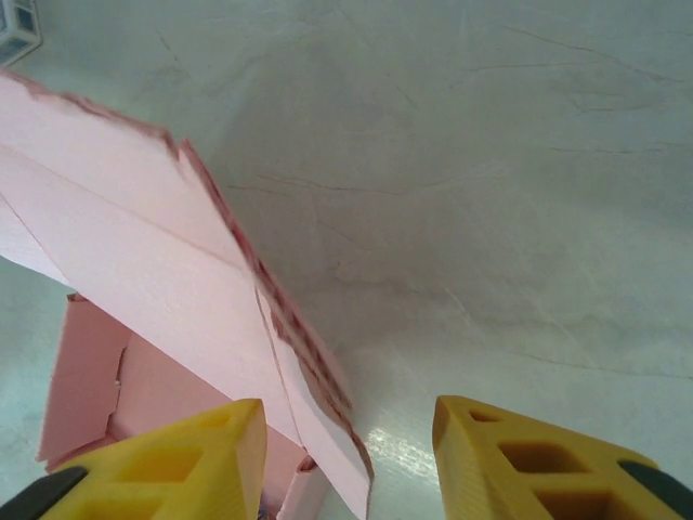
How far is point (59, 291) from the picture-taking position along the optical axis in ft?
0.939

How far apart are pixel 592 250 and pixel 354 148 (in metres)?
0.100

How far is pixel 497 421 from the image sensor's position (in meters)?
0.076

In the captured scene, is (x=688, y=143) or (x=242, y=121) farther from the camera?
(x=242, y=121)

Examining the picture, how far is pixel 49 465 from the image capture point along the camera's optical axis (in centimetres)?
24.1

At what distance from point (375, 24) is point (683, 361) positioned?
6.57 inches

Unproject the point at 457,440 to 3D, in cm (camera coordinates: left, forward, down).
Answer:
(-2.0, 7.4, 3.1)

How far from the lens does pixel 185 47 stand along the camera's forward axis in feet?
0.719

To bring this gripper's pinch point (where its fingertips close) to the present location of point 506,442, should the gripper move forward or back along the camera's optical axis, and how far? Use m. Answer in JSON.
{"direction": "back", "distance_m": 0.023}

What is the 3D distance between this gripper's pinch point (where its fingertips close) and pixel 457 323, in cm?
8.9

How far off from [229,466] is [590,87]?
6.17 inches

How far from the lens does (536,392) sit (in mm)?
158

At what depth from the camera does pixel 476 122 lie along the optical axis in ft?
0.524

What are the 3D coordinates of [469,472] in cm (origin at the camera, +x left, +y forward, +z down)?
(-2.1, 6.8, 3.4)

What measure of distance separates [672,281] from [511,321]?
5.2 cm

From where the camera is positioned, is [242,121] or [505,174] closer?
[505,174]

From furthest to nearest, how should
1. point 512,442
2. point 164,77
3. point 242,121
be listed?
point 164,77 > point 242,121 > point 512,442

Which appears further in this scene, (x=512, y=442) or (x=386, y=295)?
(x=386, y=295)

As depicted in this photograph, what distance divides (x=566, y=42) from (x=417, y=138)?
59mm

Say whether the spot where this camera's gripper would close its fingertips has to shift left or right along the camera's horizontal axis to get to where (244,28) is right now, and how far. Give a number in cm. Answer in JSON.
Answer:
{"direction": "left", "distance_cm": 4.8}

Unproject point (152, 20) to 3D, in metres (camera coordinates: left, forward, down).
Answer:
(0.102, 0.228, -0.131)

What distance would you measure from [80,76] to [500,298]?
0.272m

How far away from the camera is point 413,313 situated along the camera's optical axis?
17.7 centimetres

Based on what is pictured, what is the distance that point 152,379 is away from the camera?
0.827ft

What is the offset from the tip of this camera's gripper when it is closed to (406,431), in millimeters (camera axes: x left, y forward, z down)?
(-27, 90, 38)

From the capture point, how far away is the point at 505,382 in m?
0.163

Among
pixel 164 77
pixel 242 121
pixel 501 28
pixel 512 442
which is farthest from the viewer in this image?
pixel 164 77
